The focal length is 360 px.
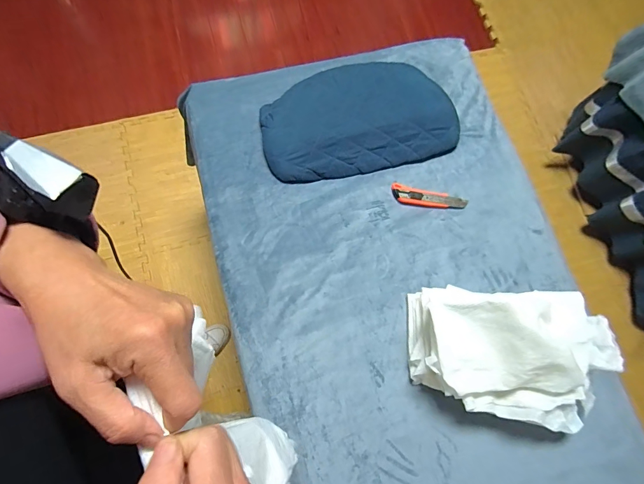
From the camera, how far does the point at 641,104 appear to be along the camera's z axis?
46.05 inches

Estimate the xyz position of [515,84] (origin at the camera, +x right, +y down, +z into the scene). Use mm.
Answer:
(800, -653, 1642)

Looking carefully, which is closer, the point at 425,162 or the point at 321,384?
the point at 321,384

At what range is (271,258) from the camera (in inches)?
28.74

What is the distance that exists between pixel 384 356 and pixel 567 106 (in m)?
1.509

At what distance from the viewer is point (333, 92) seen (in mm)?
822

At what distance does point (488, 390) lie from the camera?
1.959ft

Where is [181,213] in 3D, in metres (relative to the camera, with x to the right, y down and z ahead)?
(-0.552, -0.107, 1.380)

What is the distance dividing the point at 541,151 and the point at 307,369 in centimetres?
138.8

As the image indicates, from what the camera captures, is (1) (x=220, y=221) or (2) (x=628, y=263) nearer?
(1) (x=220, y=221)

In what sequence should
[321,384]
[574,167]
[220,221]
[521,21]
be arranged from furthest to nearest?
[521,21] → [574,167] → [220,221] → [321,384]

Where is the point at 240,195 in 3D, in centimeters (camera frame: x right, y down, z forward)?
(-17.7, -9.7, 76.7)

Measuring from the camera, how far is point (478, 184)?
825mm

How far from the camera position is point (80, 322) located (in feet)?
0.609

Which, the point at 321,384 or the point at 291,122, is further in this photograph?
the point at 291,122

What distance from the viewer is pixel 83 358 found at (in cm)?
18.0

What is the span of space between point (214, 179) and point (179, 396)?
65.0cm

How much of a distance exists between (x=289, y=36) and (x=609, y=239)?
6.609 ft

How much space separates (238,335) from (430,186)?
1.677 ft

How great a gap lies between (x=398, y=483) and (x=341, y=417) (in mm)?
146

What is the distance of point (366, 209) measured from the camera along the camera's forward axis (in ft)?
2.580

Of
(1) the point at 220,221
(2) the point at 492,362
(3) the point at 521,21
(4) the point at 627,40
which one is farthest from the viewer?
(3) the point at 521,21

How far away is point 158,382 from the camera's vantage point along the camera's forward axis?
0.184m
